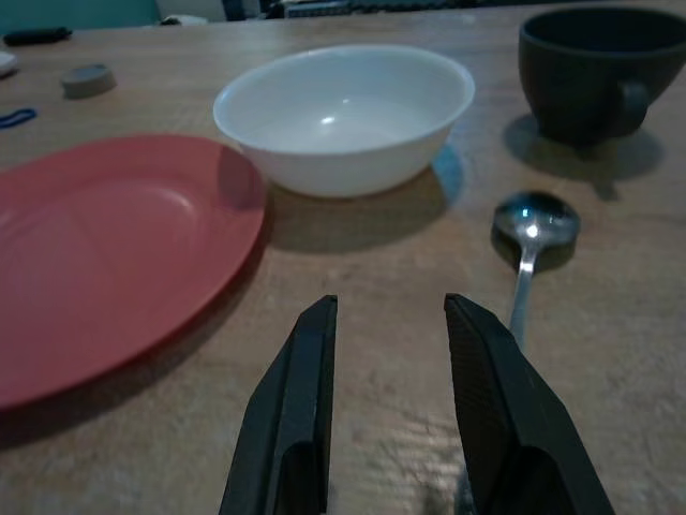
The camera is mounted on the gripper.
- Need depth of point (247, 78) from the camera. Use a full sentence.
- The camera is separated from point (247, 78) by 28.8 cm.
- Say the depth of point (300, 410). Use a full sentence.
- From the lens, point (300, 410) is about 6.9 cm away.
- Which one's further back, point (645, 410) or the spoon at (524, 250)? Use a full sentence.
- Measured from the camera, the farther of point (645, 410) and the spoon at (524, 250) is the spoon at (524, 250).
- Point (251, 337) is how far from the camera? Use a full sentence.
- In this image, the depth of point (251, 337) is roughly 20.1 cm.
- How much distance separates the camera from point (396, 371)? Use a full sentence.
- From the look of it, point (396, 371) is 18.0 cm from the camera.
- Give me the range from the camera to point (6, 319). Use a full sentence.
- Relative to the camera, point (6, 319) sits at a depth of 21.2 cm.
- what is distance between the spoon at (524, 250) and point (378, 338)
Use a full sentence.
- Point (378, 338) lies at a distance from the spoon at (524, 250) of about 8.5 cm.
